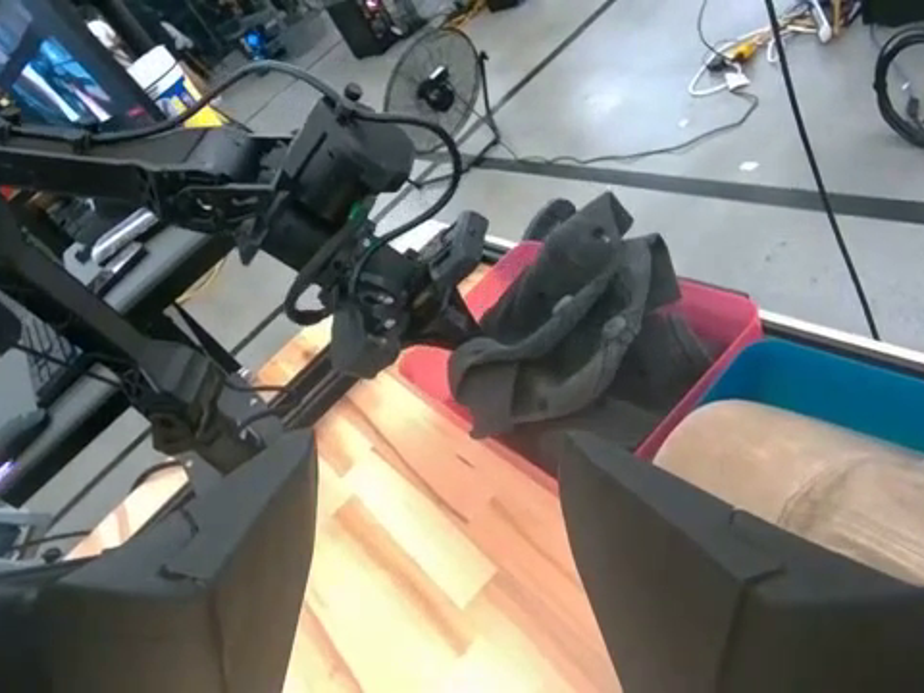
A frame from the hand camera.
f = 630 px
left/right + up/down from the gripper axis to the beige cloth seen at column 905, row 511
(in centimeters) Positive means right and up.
+23.1, -11.5

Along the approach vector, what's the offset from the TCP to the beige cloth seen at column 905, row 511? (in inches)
5.8

